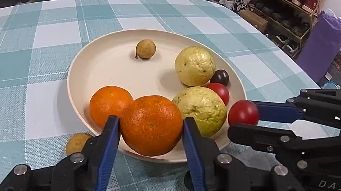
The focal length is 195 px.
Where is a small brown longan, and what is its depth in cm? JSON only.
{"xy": [145, 49], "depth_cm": 27.9}
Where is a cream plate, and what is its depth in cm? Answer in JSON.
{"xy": [105, 69], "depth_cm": 25.7}
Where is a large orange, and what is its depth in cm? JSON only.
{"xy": [151, 124], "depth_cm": 11.3}
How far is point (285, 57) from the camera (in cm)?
40.2
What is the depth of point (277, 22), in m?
1.52
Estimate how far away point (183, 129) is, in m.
0.12
